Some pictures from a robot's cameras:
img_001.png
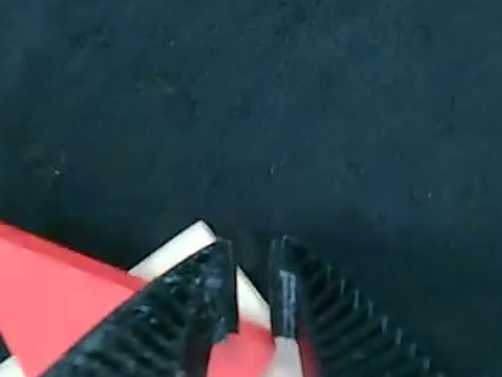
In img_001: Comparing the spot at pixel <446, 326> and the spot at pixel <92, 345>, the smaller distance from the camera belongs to the spot at pixel <92, 345>.
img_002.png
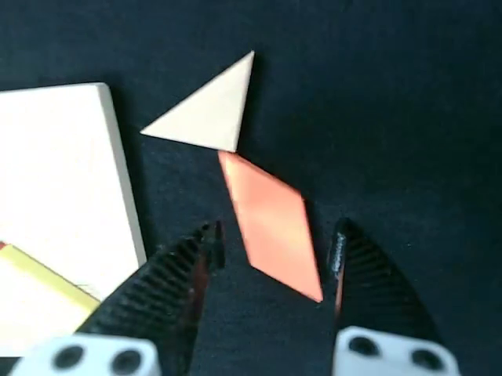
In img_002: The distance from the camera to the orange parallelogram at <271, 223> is 14.4 centimeters.
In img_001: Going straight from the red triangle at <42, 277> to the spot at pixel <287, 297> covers 4.9 centimeters.
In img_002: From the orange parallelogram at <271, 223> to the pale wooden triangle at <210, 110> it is 5.1 centimeters.
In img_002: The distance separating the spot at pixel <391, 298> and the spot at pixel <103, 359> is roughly 7.0 centimeters.
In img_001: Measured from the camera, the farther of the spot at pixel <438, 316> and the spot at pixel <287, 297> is the spot at pixel <438, 316>.
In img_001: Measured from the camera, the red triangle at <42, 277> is 13.0 centimeters away.
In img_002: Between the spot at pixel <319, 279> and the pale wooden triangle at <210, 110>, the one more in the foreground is the pale wooden triangle at <210, 110>.
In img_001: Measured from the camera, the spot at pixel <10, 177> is 13.9 centimeters away.
